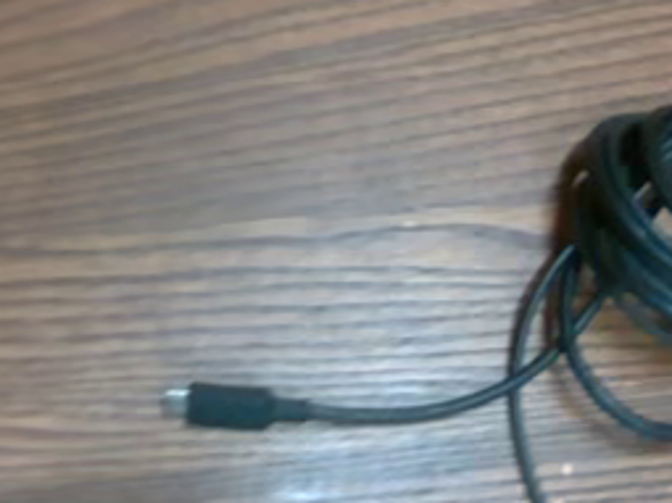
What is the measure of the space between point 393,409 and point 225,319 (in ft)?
0.19

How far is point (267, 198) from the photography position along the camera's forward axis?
0.27 meters

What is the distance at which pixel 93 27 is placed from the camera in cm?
28.6

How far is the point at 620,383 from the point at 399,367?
0.228 ft

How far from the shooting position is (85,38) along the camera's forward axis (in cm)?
28.4

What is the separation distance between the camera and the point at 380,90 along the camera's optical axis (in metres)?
0.29

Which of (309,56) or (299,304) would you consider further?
(309,56)

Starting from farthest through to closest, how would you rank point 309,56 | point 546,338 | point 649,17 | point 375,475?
1. point 649,17
2. point 309,56
3. point 546,338
4. point 375,475

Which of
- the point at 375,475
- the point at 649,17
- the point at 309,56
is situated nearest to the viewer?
the point at 375,475

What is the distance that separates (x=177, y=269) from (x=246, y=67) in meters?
0.07

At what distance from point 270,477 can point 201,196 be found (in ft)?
0.29

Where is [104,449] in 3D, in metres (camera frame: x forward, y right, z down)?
(0.243, -0.066, 0.056)

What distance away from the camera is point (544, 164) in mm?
290

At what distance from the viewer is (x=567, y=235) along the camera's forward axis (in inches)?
11.11

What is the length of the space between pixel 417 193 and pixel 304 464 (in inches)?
3.68

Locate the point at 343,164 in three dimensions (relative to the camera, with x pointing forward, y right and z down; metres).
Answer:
(0.281, 0.002, -0.029)

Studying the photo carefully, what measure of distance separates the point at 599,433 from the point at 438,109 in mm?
116

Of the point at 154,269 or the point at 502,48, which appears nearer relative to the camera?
the point at 154,269

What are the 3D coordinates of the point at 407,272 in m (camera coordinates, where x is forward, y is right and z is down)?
(0.271, 0.022, 0.006)

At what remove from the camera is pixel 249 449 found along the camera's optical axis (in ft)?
0.81

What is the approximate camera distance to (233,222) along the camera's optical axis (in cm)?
26.9

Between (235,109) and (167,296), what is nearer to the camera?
(167,296)

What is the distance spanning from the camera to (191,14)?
0.29 m
